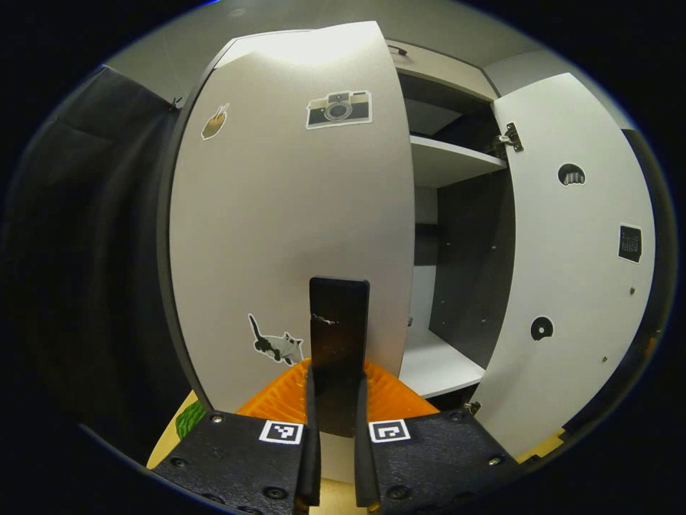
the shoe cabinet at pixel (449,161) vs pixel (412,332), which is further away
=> Pixel (412,332) is deeper.
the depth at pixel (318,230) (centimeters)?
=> About 14.4 cm.
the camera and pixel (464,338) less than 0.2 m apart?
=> no
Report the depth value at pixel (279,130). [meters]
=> Its depth is about 0.142 m.
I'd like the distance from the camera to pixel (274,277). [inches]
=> Estimated at 5.9 in.
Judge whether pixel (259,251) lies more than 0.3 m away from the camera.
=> no
